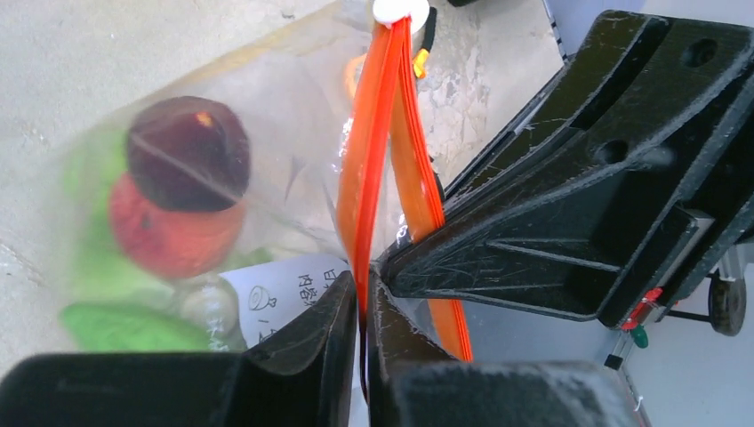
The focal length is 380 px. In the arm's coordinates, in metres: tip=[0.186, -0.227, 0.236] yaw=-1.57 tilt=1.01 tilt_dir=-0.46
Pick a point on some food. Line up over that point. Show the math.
Food: pixel (189, 156)
Going straight down, the gripper lands at: (224, 248)
Offset right in the image ≈ -0.029 m
Offset up in the image ≈ 0.077 m
Image right, in the arm's axes = (cos(yaw), sin(yaw)) = (cos(-1.57), sin(-1.57)) = (0.001, -1.000)
Image up, in the arm's axes = (-sin(yaw), cos(yaw)) = (1.000, 0.001)
Move = offset right × image right + offset up × image up = -0.029 × (0.001, -1.000) + 0.077 × (1.000, 0.001) = (0.077, 0.029) m
Goal = tip + move = (0.186, -0.227) + (0.077, 0.029) = (0.263, -0.198) m
Length of the move = √(0.077² + 0.029²) = 0.082 m
Already lined up (within 0.02 m)? 0.082 ≥ 0.02, so no
